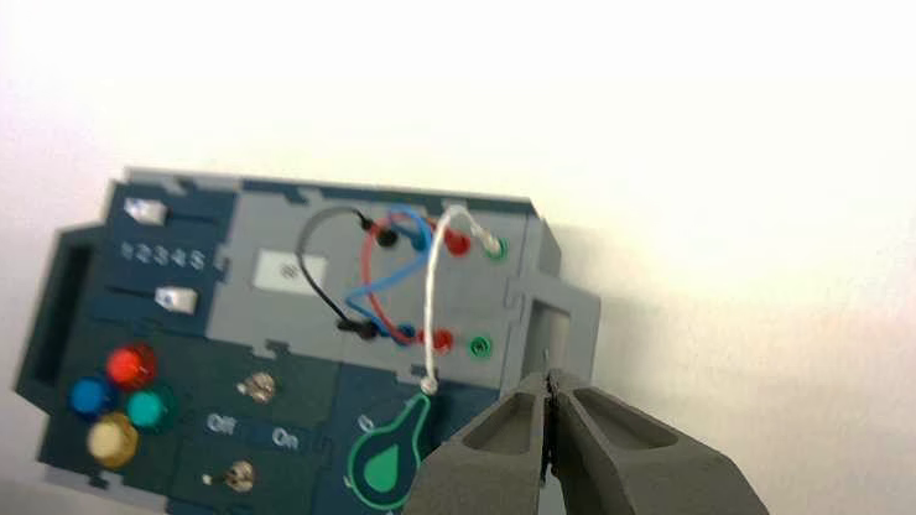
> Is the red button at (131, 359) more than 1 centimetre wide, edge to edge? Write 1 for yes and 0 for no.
1
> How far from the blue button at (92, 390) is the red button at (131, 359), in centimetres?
4
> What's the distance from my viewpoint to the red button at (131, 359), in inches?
13
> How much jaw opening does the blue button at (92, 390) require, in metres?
0.03
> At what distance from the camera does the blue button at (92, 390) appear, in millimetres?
342
